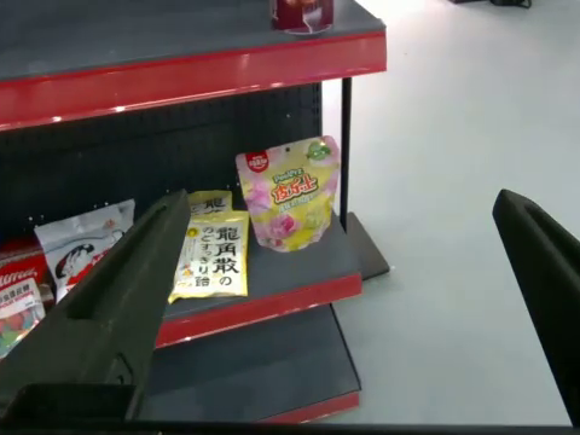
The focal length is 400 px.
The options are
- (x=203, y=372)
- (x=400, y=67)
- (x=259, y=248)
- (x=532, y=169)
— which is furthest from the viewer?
(x=400, y=67)

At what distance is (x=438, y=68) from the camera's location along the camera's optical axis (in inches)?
96.31

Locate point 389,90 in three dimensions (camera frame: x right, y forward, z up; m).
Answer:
(0.581, 2.288, 0.734)

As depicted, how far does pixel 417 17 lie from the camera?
299.8 cm

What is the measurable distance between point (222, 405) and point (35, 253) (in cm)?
54.2

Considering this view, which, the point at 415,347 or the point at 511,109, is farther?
the point at 511,109

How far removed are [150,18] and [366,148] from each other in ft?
5.13

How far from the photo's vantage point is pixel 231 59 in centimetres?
38.6

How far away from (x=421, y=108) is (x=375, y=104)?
24.9 cm

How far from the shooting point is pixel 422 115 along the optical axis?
210.8 cm

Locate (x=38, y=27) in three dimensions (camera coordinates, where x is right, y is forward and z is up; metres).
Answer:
(-0.286, 0.472, 0.217)

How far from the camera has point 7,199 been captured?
0.79 m

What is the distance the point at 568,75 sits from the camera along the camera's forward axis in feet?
7.79

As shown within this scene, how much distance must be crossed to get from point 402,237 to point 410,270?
16.5cm

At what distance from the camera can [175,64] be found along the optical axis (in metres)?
0.38

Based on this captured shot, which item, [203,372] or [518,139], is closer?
[203,372]

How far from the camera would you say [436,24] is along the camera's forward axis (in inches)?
114.46

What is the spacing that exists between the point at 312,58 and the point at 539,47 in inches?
117.24

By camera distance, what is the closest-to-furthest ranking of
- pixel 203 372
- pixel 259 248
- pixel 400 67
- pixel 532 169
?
pixel 259 248 → pixel 203 372 → pixel 532 169 → pixel 400 67

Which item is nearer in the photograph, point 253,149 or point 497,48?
point 253,149

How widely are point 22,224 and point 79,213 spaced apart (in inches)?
4.16

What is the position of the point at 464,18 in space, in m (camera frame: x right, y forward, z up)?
(1.328, 2.970, 1.506)

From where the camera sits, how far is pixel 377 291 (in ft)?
4.39
